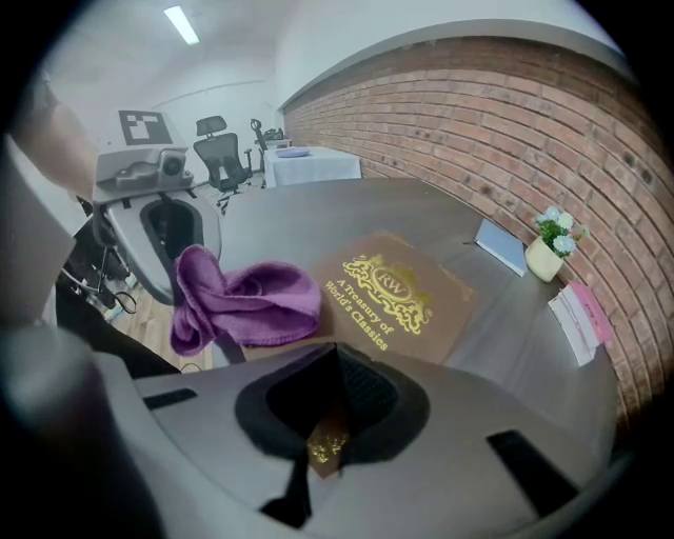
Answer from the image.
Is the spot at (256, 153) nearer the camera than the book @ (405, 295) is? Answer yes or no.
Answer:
no
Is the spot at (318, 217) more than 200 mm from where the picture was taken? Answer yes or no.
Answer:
yes
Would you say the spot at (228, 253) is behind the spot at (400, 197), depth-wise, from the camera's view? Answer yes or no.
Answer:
no
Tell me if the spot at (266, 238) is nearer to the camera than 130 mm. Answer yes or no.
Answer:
no
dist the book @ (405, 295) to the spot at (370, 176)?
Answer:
They're about 1062 mm apart.
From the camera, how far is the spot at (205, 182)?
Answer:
About 2779 mm.
